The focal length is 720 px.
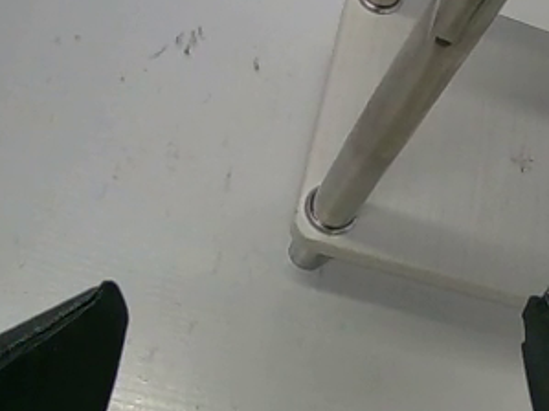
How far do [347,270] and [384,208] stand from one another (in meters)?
0.067

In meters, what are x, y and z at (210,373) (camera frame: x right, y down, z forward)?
(-0.036, 0.096, 0.416)

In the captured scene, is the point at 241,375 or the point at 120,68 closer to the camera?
the point at 241,375

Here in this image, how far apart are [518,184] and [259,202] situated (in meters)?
0.162

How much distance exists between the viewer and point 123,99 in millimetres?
475

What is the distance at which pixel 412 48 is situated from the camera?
0.840 feet

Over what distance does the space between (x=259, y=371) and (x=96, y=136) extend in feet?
0.583

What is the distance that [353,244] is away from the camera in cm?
39.0

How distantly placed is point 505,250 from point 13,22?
343 mm

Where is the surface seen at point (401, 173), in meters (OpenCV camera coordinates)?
(0.074, -0.019, 0.413)

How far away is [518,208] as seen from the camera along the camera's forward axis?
417 mm

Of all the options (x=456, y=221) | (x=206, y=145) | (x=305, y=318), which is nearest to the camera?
(x=456, y=221)

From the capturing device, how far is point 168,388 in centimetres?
40.9

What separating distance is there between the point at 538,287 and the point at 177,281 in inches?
8.33

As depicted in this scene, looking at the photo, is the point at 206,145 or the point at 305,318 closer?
the point at 305,318

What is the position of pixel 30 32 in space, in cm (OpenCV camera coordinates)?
(-15.6, -11.2, 48.4)

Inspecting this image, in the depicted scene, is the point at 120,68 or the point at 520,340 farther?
the point at 120,68

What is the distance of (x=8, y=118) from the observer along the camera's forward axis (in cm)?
45.8

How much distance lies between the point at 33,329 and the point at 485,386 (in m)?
0.373

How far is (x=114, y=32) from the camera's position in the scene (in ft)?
1.620

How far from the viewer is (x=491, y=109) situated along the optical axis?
17.38 inches

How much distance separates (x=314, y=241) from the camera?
38.9 centimetres

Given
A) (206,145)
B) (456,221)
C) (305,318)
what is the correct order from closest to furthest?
(456,221)
(305,318)
(206,145)
